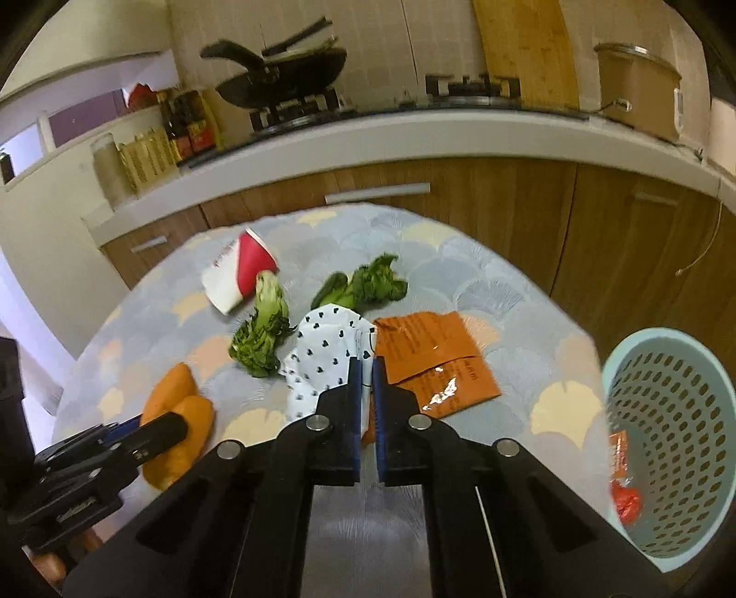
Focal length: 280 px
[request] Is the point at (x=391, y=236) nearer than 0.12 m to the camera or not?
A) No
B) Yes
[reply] A)
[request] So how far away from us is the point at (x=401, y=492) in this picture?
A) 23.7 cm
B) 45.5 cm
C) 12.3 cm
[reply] C)
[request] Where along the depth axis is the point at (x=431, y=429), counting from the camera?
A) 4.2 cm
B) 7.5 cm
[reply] B)
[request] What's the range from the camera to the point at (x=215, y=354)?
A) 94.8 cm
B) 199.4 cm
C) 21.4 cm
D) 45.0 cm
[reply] C)
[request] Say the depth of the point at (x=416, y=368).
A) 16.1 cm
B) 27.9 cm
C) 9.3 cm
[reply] A)
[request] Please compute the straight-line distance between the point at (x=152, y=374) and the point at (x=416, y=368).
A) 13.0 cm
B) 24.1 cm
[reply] B)
